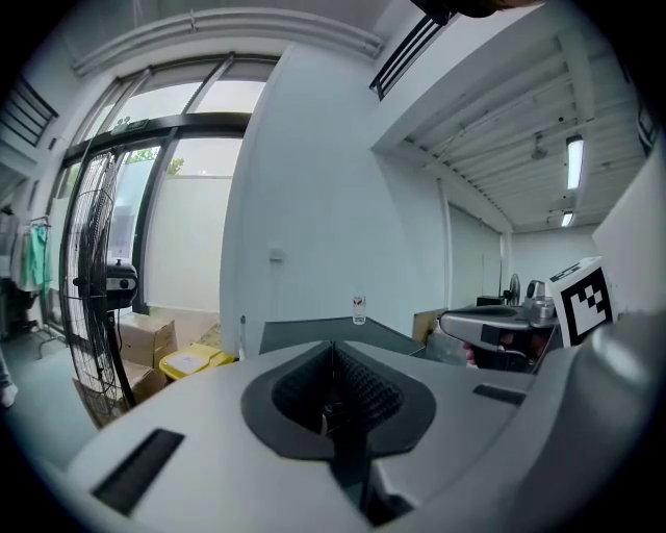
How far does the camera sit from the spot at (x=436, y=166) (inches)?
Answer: 68.5 in
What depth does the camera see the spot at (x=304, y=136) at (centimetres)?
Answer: 124.1 cm
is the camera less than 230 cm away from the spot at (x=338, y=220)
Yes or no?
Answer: Yes
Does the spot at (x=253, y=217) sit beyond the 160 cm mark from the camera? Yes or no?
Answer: No
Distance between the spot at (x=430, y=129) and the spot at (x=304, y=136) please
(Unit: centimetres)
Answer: 142.6 cm
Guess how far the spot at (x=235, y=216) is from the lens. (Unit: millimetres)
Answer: 1023 mm
